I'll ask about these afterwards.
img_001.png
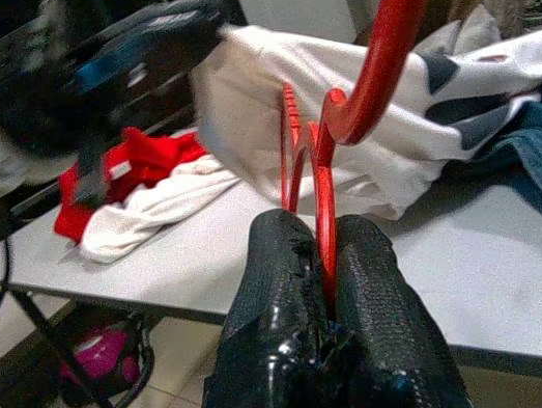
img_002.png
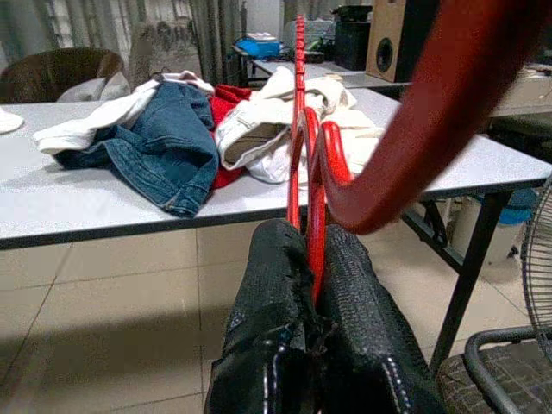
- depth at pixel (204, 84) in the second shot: 24 in
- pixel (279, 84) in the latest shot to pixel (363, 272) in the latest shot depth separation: 21 in
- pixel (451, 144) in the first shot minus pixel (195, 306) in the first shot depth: -3 in
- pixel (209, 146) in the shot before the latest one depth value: 9 in
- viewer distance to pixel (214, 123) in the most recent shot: 21 in
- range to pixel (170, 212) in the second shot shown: 16 in
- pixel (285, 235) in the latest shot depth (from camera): 3 in
